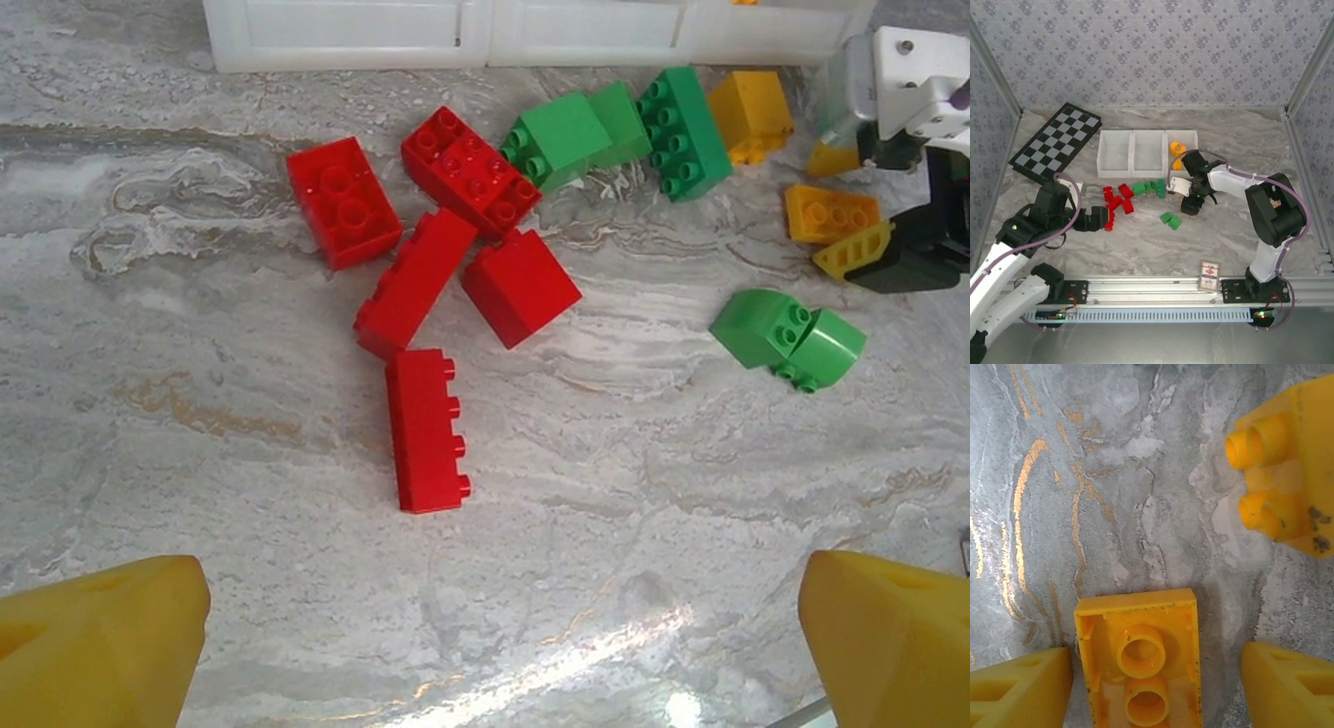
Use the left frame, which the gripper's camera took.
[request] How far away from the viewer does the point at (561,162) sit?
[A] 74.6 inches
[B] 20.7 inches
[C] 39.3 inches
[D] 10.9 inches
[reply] [D]
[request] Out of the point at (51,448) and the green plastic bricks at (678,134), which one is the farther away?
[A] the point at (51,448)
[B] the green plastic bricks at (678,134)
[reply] [B]
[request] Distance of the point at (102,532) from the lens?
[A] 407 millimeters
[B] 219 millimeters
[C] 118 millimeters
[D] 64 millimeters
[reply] [B]
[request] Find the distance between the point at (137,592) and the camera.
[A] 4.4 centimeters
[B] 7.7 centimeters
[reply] [B]
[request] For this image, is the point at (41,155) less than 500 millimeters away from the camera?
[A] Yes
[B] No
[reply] [A]
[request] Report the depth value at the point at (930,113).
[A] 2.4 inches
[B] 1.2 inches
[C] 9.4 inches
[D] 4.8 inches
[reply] [C]
